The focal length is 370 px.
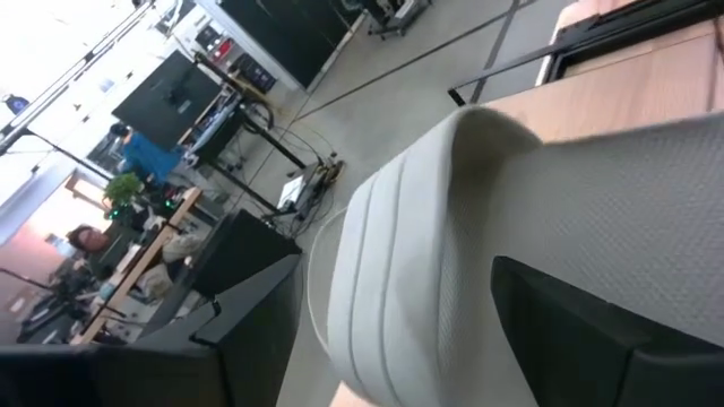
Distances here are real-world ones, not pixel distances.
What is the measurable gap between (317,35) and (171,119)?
10.090 feet

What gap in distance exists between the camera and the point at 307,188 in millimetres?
3047

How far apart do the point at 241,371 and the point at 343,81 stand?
4.795m

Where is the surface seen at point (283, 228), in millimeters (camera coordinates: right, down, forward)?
(-670, 179, 2995)

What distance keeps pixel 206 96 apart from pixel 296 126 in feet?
6.667

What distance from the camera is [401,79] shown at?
3.326 m

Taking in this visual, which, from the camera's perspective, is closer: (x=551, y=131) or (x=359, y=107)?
(x=551, y=131)

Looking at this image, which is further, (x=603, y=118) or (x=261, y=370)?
(x=603, y=118)

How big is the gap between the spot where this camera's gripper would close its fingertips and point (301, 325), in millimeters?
2235

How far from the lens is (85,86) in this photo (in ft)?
12.449

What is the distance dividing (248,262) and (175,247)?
584 millimetres

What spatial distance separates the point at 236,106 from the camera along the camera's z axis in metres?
2.715

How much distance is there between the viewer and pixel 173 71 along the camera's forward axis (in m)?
2.607

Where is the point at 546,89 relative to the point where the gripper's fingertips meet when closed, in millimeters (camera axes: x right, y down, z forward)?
(149, -122, 209)

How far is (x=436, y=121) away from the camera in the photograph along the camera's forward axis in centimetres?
248.8

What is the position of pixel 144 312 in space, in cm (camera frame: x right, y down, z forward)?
(-152.0, 72.6, 249.6)

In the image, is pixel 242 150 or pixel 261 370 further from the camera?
pixel 242 150

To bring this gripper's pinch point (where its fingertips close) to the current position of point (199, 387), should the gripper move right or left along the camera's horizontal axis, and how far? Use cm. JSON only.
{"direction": "left", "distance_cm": 3.4}

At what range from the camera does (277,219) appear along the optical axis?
10.187ft

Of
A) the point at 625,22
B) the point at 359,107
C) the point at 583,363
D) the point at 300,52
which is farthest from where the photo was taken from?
the point at 300,52

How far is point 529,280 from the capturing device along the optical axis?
0.283 feet

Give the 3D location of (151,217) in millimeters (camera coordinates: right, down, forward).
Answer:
(-1540, 76, 2614)

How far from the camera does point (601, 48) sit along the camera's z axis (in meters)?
0.504

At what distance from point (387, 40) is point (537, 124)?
178.09 inches

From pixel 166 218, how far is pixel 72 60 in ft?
8.542

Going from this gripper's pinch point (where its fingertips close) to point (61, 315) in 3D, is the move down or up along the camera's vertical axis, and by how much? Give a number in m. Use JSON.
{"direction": "down", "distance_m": 0.696}

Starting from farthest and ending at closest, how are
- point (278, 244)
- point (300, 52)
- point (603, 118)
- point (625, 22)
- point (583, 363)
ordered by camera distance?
point (300, 52), point (278, 244), point (625, 22), point (603, 118), point (583, 363)
